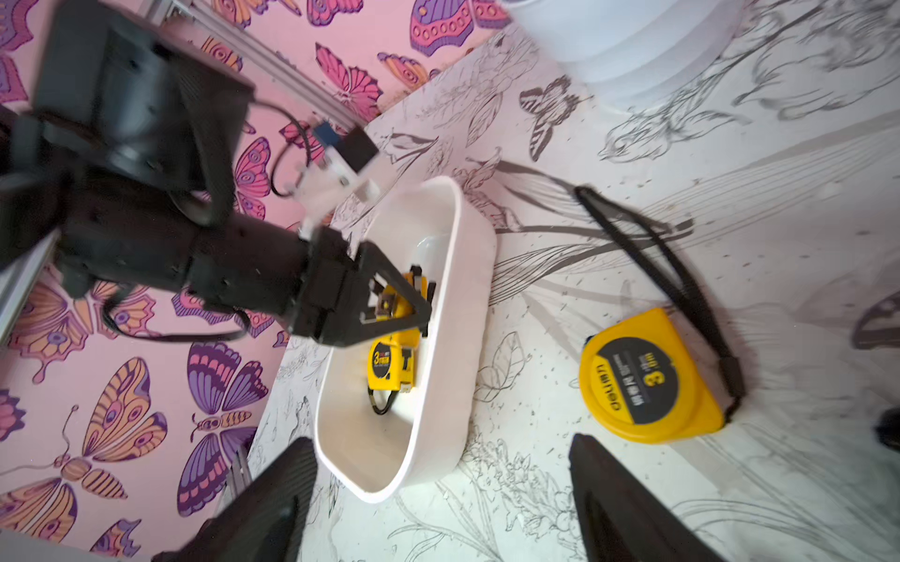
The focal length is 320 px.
I need to line up with the yellow measure seen at 645,391. How far sideways in centimeters?
Right 9.8 cm
How far ahead of the fingertips is the yellow measure seen at 645,391, measured along the gripper's pointing direction in centimeters?
5.3 cm
